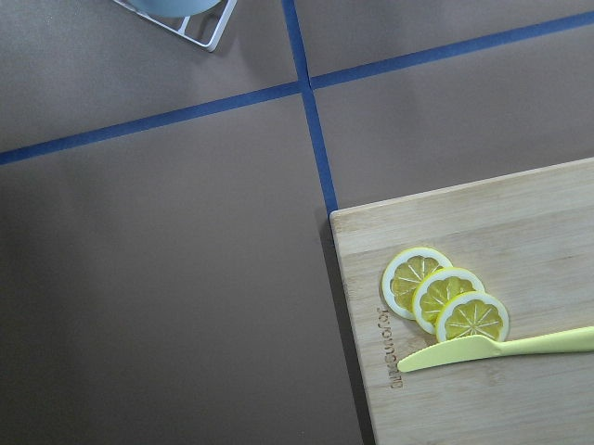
Operator: Need depth of the lemon slices at [443, 300] from the camera. [centimetres]
Robot: 35.0 cm.
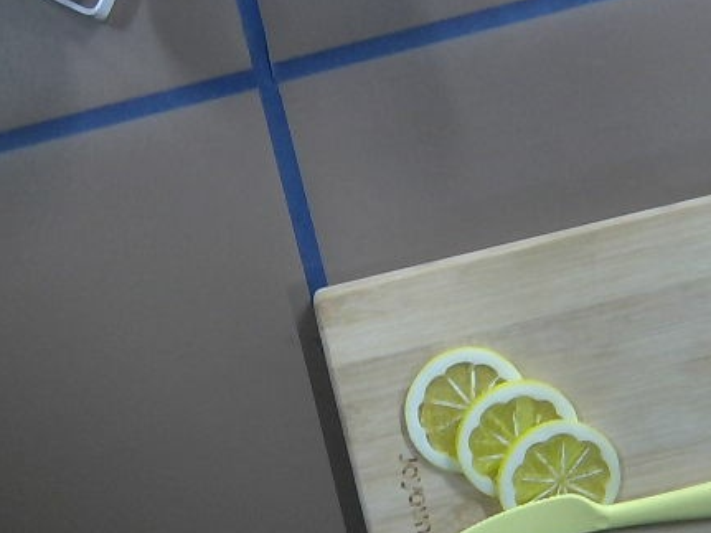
Operator: Need depth of the yellow knife at [622, 514] from the camera. [centimetres]
Robot: 37.4 cm.
